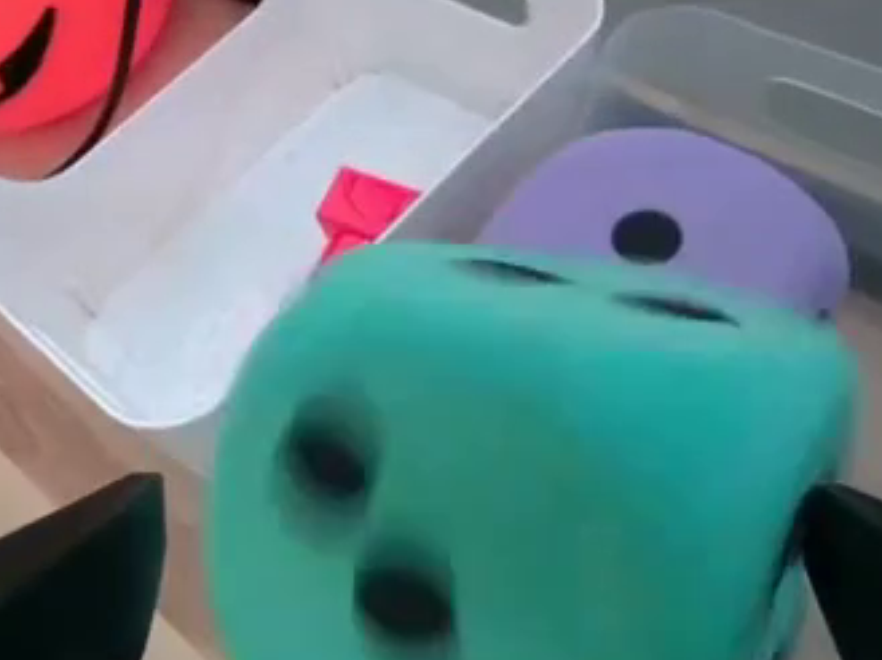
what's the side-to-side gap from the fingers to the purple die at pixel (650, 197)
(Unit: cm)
4.9 right
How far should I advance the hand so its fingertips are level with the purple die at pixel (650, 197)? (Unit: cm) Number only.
12.3
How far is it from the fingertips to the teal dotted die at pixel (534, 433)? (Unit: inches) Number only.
0.8
